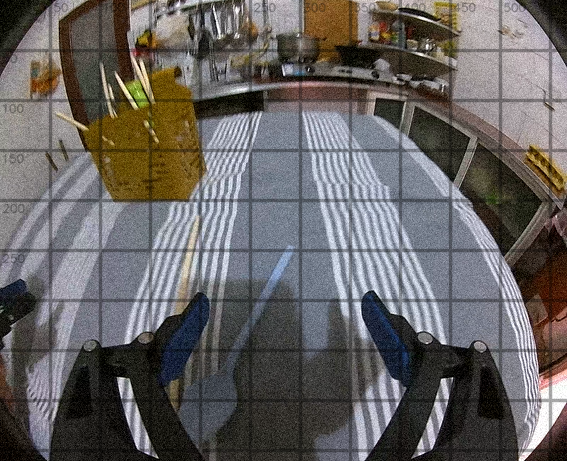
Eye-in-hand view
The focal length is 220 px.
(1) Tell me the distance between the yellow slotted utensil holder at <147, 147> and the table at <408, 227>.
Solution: 28.3 cm
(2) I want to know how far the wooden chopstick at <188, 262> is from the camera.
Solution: 18.1 cm
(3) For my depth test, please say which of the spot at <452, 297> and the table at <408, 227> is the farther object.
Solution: the table at <408, 227>
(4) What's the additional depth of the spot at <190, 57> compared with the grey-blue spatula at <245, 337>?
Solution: 81.1 cm
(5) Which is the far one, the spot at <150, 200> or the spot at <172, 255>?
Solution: the spot at <150, 200>
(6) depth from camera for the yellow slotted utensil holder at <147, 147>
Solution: 18.4 cm
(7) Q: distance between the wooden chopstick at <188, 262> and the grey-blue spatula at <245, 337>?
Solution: 8.7 cm
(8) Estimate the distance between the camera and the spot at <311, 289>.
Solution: 16.1 cm
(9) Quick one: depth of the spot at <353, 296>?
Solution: 15.4 cm
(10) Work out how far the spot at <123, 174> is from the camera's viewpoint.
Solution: 20.8 cm
